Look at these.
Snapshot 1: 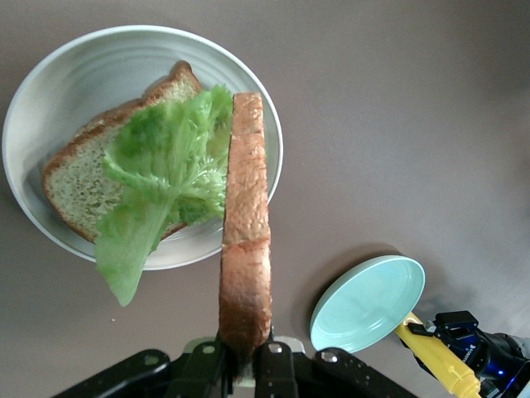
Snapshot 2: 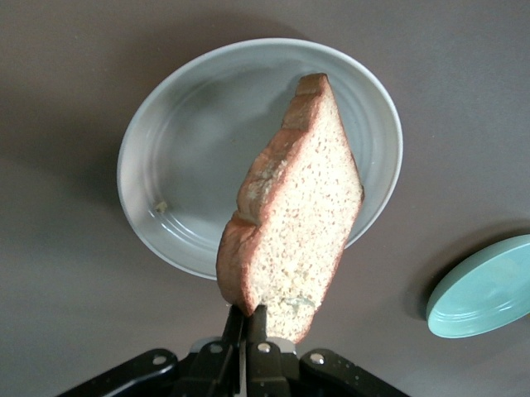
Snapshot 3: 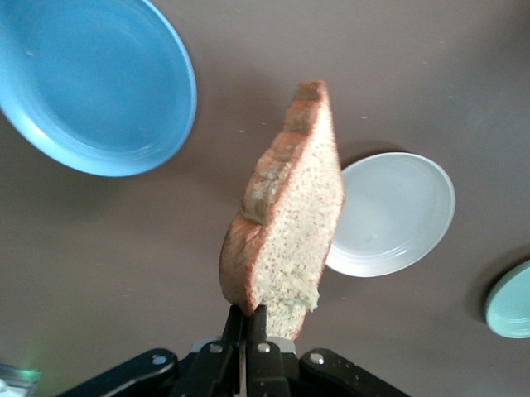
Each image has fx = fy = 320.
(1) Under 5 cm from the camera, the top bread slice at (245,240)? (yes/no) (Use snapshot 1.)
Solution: no
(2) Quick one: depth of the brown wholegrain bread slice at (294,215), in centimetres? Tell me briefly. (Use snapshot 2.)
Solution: I'd estimate 15.3 cm.
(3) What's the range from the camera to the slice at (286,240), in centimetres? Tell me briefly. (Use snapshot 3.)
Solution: I'd say 16.0 cm.
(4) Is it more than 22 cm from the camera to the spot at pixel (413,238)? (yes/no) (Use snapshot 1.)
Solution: yes
